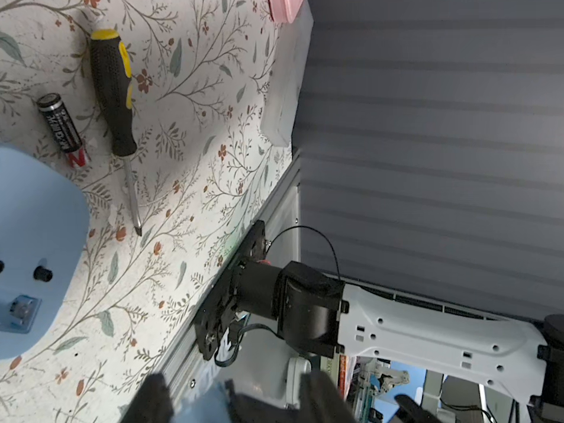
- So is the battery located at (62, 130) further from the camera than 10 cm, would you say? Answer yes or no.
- Yes.
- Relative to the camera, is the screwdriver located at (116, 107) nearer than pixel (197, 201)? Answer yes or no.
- Yes.
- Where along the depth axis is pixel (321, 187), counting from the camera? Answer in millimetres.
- 795 mm.
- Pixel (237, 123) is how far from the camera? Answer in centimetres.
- 47.3 cm.
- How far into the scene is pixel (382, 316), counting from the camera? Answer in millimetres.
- 451 mm.
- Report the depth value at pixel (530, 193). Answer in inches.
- 26.7 in.
